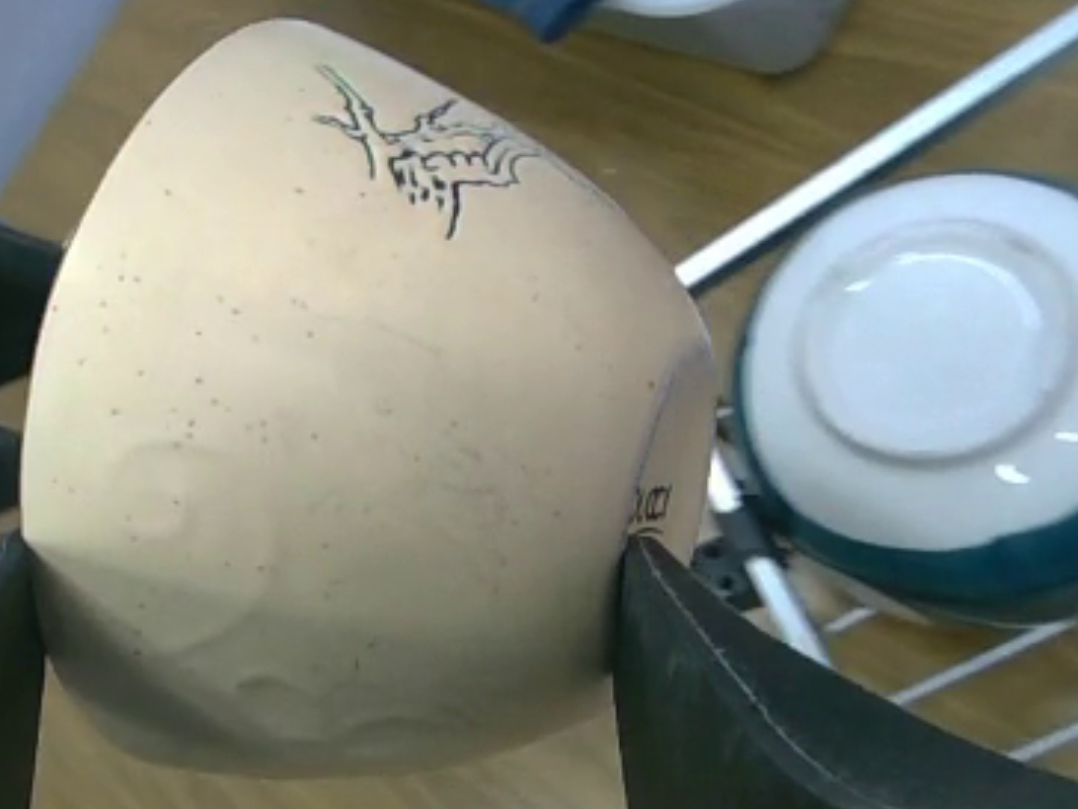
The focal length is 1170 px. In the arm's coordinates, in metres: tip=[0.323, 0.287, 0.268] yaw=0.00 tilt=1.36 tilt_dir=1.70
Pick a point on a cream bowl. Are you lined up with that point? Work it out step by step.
Cream bowl: at (350, 377)
Spot straight below the gripper: (339, 566)
Offset right in the picture: about 0.018 m
Offset up in the picture: about 0.011 m
Picture right, in the arm's axes = (cos(yaw), sin(yaw)) = (cos(0.00), sin(0.00)) = (1.000, 0.000)
Picture up, in the arm's axes = (-sin(yaw), cos(yaw)) = (0.000, 1.000)
Move = offset right * picture right + offset up * picture up = 0.018 * (1.000, 0.000) + 0.011 * (0.000, 1.000) = (0.018, 0.011) m
Goal = tip + move = (0.323, 0.287) + (0.018, 0.011) = (0.341, 0.298) m
Distance to move = sqrt(0.018^2 + 0.011^2) = 0.021 m
Lined up (within 0.02 m)? 0.021 >= 0.02, so no
